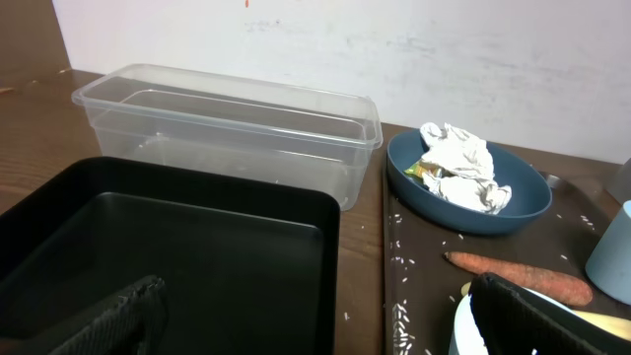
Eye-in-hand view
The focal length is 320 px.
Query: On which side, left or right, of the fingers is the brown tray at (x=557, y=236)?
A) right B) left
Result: A) right
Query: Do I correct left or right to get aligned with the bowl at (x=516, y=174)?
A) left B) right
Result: B) right
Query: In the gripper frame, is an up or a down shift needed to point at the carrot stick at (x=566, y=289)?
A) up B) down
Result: B) down
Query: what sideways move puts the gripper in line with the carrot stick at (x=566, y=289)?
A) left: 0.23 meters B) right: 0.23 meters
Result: B) right: 0.23 meters
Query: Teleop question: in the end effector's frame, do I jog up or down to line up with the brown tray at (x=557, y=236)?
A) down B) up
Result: A) down
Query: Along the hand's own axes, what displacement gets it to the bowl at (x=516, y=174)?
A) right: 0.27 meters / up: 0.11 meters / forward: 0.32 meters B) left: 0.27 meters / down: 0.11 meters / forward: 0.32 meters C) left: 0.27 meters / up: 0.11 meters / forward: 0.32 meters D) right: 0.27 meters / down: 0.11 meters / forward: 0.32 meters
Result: D) right: 0.27 meters / down: 0.11 meters / forward: 0.32 meters
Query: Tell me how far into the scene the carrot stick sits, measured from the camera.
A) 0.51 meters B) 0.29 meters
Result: B) 0.29 meters
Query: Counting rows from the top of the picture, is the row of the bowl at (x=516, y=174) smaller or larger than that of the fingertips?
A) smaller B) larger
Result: A) smaller
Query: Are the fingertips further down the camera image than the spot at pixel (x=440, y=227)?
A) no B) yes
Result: B) yes
